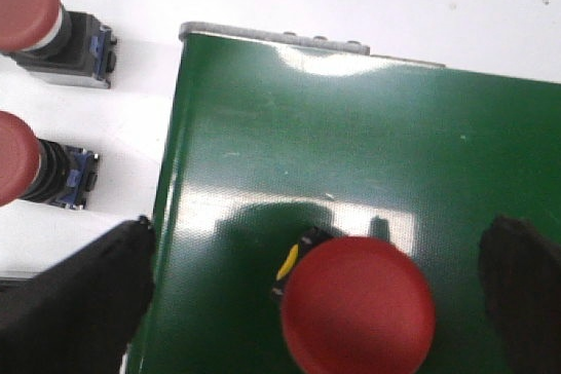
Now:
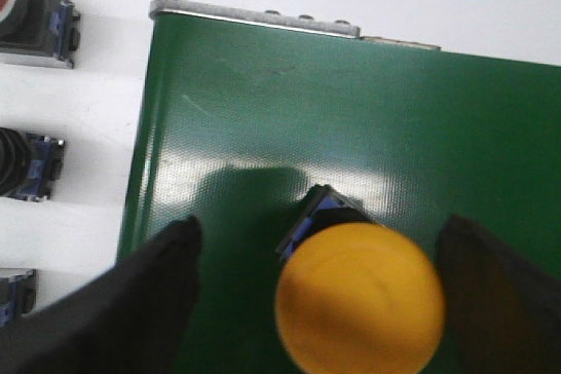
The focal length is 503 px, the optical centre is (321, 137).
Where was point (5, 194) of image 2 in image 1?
[46, 201]
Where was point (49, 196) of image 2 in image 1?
[85, 206]
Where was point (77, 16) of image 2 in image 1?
[114, 41]
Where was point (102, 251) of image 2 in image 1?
hidden
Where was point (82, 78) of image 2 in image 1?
[117, 97]
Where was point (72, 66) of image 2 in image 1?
[108, 86]
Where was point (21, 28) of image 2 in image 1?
[64, 50]
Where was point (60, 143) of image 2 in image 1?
[95, 156]
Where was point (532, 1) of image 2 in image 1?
[539, 25]
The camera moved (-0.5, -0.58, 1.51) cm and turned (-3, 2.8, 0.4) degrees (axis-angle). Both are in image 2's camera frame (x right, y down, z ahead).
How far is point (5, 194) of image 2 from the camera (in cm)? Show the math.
Match in image 1: (46, 201)
Lens distortion: small
With the camera's turn undone = (46, 201) rotated by (3, -2.8, -0.4) degrees = (15, 178)
Parallax in y = 178 - 194 = -16 px
Pixels from centre = 178 - 137 = 41 px
Depth = (focal length * move down - pixels from centre * move ahead) / parallax = (503 * (-0.58) - 41 * 1.51) / (-16) = (-291.74 - 61.91) / (-16) = -353.65 / (-16) = 22.1 cm
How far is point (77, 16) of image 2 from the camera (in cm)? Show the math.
Match in image 1: (114, 41)
Lens distortion: small
With the camera's turn undone = (114, 41) rotated by (3, -2.8, -0.4) degrees = (81, 13)
Parallax in x = 81 - 77 = 4 px, too small to triangulate
Depth ~ 25.2 cm
